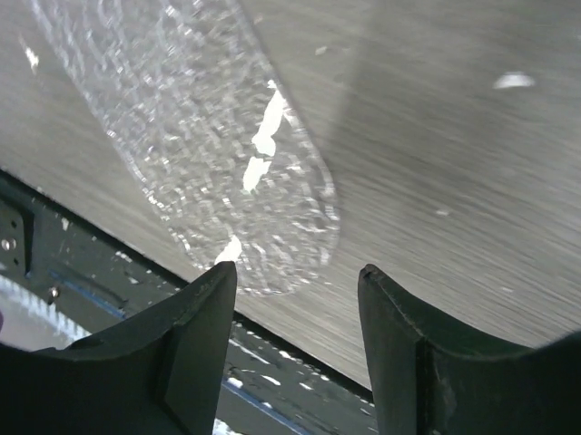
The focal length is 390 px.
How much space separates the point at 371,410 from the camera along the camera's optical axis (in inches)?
9.87

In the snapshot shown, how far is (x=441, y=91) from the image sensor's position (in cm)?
16.6

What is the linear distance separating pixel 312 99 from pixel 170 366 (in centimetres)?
14.8

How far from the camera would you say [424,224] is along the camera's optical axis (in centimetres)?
19.1

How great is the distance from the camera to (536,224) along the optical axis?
17.0cm

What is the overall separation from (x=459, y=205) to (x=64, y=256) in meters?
0.30

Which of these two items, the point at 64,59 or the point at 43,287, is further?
the point at 43,287

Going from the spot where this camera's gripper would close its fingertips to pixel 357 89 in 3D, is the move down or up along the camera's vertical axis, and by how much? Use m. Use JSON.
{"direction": "up", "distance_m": 0.079}

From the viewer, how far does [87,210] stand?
291 millimetres

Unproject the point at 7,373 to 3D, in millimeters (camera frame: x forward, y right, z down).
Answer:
(39, -28, 16)

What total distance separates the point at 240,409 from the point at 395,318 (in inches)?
9.97

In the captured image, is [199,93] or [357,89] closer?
[357,89]

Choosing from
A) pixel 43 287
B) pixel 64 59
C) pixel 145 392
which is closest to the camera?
pixel 145 392

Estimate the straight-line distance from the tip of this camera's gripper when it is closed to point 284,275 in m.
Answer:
0.09

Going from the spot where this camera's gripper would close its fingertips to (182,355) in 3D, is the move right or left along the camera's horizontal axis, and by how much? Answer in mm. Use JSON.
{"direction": "left", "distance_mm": 24}

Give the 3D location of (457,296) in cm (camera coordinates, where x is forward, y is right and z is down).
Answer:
(19.8, 8.6, 4.1)

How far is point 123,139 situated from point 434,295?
8.20 inches

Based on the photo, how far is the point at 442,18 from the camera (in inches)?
6.15

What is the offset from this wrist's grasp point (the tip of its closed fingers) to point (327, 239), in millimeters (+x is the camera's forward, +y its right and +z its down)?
(68, 19, -8)

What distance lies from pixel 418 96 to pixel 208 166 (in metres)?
0.12

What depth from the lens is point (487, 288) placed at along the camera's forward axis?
190 mm

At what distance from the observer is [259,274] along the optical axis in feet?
0.81

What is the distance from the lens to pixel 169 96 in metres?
0.22

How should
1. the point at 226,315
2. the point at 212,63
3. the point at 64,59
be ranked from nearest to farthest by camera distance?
the point at 226,315 < the point at 212,63 < the point at 64,59

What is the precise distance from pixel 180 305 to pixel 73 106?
217mm

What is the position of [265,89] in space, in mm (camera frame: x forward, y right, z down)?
(199, -12, -65)

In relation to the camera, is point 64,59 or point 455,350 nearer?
point 455,350
